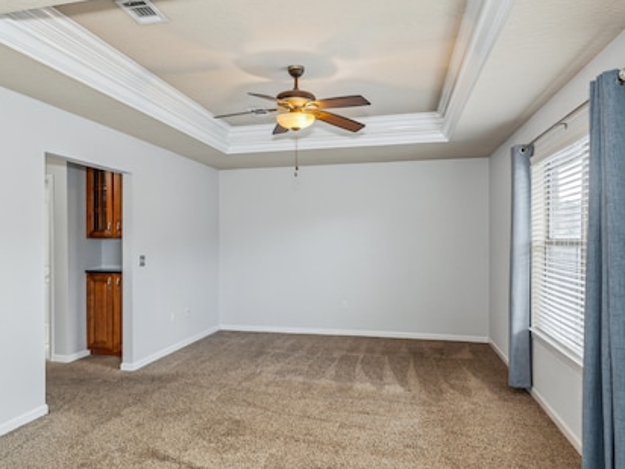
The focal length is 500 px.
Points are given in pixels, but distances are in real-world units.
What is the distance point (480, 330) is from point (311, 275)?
230 cm

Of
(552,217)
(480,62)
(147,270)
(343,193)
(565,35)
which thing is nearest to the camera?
(565,35)

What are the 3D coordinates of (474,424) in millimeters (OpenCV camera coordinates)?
(1154, 1370, 3661)

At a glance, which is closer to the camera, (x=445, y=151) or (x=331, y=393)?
(x=331, y=393)

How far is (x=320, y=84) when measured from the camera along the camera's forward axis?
4.29 metres

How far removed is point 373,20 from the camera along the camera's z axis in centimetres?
309

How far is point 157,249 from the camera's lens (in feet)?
17.8

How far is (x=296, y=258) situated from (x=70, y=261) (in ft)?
9.78

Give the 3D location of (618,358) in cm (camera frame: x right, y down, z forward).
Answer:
(139, 57, 238)

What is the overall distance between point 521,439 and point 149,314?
12.2ft

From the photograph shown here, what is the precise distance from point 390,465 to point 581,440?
42.2 inches

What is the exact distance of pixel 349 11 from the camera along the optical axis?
9.75 ft

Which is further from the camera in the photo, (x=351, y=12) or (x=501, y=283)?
(x=501, y=283)

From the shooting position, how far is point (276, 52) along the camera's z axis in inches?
140

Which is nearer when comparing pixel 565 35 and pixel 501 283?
pixel 565 35

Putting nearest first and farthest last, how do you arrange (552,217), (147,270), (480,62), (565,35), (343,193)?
(565,35)
(480,62)
(552,217)
(147,270)
(343,193)

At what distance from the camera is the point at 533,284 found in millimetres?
4412

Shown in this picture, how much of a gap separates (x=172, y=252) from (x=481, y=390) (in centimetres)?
361

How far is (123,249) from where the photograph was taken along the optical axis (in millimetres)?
4939

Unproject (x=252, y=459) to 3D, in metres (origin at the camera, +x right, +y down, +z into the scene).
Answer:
(-0.37, 1.38, 3.00)

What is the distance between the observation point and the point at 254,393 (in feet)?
14.0

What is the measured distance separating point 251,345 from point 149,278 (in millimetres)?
1620

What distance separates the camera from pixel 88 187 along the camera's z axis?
5584mm
